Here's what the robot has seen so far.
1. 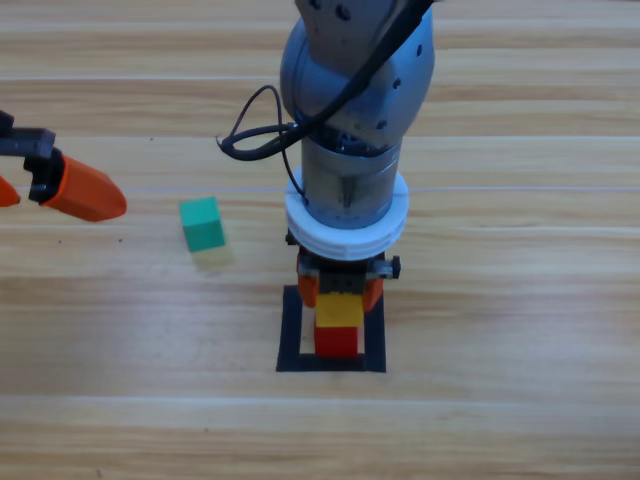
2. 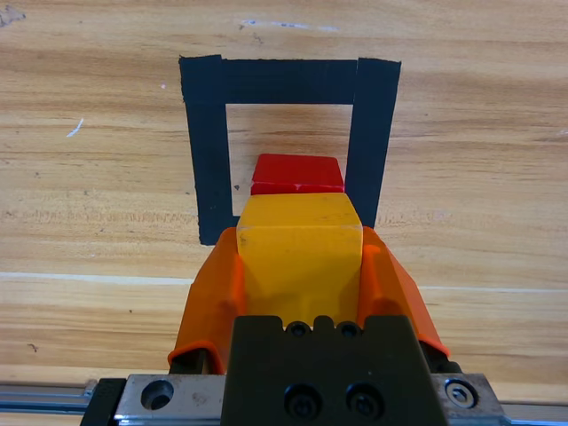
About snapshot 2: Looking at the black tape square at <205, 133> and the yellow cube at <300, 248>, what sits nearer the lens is the yellow cube.
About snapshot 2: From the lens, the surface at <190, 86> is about seventeen centimetres away.
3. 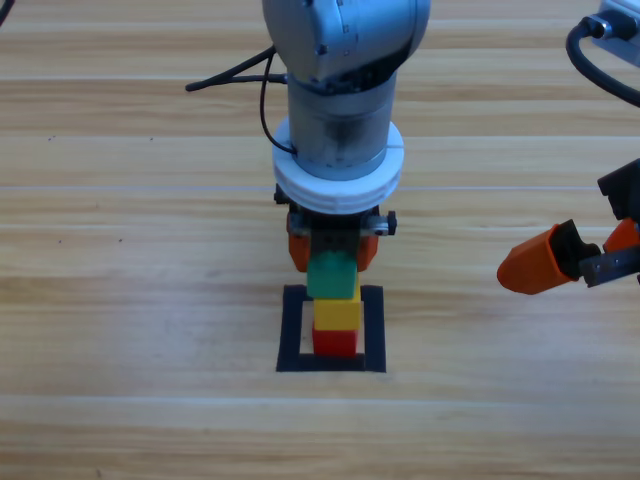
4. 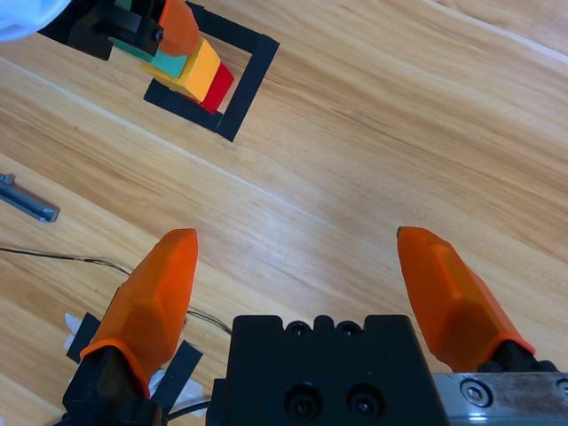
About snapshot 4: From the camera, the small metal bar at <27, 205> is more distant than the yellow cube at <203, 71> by eight centimetres.
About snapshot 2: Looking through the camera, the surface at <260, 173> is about fifteen centimetres away.
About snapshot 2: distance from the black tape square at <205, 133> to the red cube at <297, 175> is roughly six centimetres
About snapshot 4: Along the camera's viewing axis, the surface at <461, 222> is thirty-one centimetres out.
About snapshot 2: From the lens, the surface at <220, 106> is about seventeen centimetres away.
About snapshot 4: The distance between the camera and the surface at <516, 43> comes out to thirty centimetres.
